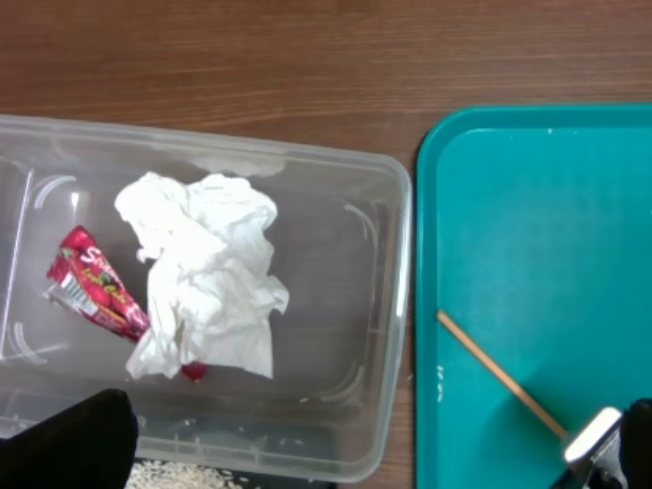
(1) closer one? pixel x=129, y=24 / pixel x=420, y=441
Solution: Pixel x=420, y=441.
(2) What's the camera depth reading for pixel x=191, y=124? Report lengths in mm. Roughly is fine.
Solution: 421 mm.
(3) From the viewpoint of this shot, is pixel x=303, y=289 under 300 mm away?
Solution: No.
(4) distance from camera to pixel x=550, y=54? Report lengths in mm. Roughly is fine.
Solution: 383 mm.
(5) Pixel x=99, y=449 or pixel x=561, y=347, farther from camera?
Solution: Pixel x=561, y=347.
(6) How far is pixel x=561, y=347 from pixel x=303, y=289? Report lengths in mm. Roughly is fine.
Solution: 198 mm.
